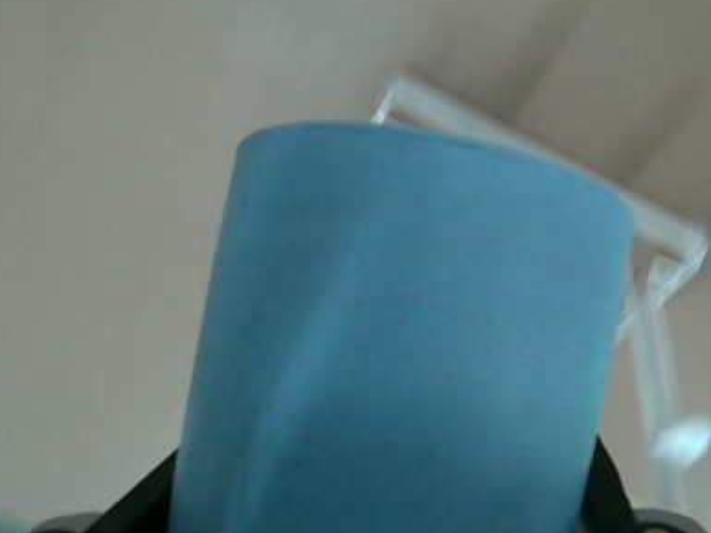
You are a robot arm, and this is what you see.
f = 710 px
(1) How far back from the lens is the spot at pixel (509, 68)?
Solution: roughly 38.6 cm
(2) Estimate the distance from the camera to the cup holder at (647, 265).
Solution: roughly 46.1 cm
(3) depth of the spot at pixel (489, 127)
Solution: roughly 41.0 cm
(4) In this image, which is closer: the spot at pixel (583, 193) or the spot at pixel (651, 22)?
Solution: the spot at pixel (583, 193)
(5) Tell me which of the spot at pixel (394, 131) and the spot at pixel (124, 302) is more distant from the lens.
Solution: the spot at pixel (124, 302)
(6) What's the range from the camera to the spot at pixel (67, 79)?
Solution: roughly 45.0 cm
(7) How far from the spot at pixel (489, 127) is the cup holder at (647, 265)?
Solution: roughly 15.2 cm
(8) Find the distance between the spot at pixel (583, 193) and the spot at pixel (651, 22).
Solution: roughly 29.5 cm
